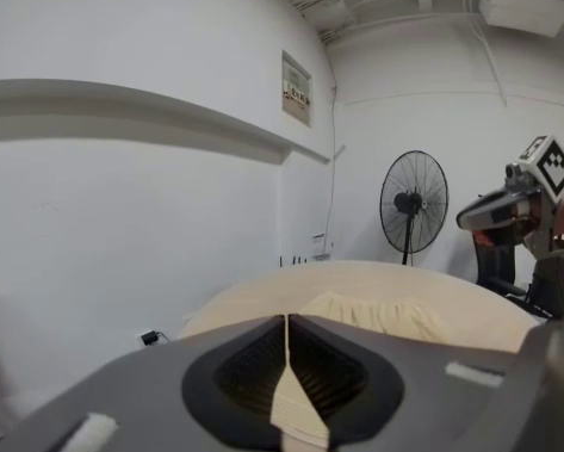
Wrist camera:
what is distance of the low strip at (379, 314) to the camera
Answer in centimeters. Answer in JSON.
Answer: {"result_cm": 39.7}
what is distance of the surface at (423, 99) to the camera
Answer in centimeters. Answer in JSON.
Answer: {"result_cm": 121.1}
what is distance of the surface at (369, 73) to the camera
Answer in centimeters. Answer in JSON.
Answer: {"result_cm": 144.4}
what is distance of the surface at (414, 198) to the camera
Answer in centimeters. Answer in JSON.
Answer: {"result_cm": 114.3}
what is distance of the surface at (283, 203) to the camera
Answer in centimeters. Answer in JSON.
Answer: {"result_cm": 139.3}
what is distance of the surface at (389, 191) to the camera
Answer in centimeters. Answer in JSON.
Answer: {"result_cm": 107.9}
